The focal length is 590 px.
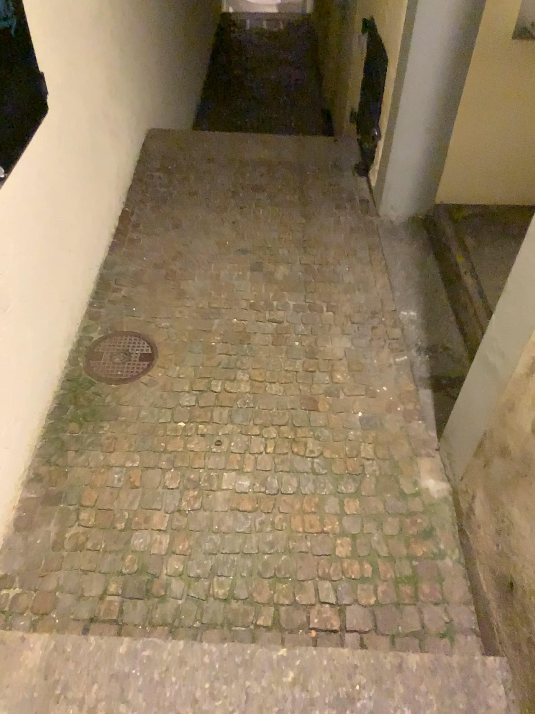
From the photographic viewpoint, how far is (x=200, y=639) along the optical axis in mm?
1564

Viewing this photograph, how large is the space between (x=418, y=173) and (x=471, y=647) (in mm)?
2123

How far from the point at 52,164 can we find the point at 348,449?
57.1 inches

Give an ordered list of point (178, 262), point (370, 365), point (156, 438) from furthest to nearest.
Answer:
point (178, 262), point (370, 365), point (156, 438)

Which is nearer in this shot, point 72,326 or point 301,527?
point 301,527

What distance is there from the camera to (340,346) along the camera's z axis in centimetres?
245

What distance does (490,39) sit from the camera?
8.00 ft

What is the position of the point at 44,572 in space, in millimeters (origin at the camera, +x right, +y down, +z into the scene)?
(-666, 667, 1767)

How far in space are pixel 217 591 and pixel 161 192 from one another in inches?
88.8

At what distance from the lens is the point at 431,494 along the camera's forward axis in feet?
6.38

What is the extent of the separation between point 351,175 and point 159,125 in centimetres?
155

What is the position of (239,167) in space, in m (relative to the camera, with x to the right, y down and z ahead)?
(-0.16, -1.08, 3.50)

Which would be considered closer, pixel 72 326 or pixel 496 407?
pixel 496 407

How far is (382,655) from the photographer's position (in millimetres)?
1466

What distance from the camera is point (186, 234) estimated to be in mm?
2992

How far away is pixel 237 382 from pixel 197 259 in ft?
2.68

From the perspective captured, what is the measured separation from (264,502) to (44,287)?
3.48 feet

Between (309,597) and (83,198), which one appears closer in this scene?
(309,597)

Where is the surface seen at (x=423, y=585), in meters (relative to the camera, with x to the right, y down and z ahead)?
(0.46, 0.70, 1.73)

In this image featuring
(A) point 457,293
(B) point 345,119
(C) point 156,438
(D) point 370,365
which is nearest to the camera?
(C) point 156,438

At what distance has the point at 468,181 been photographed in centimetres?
290

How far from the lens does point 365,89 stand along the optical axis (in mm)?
3359

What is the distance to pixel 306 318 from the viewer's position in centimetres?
257
